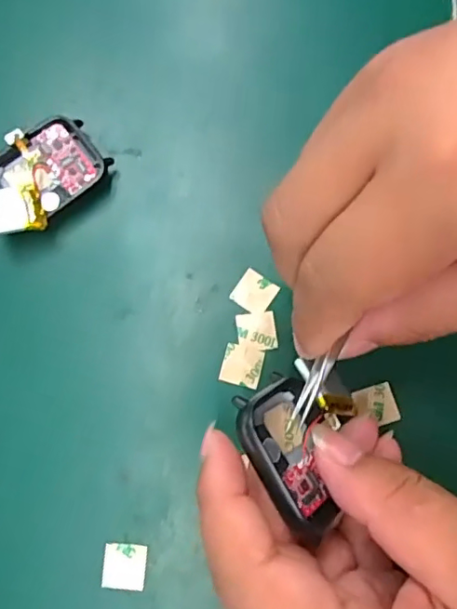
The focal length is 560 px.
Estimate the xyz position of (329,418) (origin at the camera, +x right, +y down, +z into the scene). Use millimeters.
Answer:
(34, 38, 190)

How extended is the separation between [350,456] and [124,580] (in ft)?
0.321

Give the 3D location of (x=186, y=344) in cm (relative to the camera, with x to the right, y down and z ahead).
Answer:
(-1.7, 1.6, 22.8)

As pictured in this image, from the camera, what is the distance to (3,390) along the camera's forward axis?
0.736ft

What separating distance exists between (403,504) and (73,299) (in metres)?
0.146

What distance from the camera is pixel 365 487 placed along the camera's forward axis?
0.164 m

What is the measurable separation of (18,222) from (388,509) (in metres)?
0.165

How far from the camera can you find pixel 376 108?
0.137 metres

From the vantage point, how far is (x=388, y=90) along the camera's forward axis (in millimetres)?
136

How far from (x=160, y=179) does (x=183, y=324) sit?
0.209ft

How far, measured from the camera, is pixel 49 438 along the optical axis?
22.1 cm

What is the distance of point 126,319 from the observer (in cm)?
23.1

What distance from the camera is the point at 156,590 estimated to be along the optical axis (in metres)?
0.204

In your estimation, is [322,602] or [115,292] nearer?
[322,602]

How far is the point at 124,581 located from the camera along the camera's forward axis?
204mm

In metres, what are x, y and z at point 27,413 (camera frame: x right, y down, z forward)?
(-0.080, 0.043, 0.223)

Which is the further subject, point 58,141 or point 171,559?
point 58,141

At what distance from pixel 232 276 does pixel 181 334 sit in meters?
0.031

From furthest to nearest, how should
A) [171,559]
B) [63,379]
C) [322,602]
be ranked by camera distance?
[63,379] → [171,559] → [322,602]

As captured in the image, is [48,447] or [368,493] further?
[48,447]

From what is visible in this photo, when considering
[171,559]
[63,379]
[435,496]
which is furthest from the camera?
[63,379]

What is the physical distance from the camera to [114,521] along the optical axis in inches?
8.31

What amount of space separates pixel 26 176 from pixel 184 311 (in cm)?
8.8
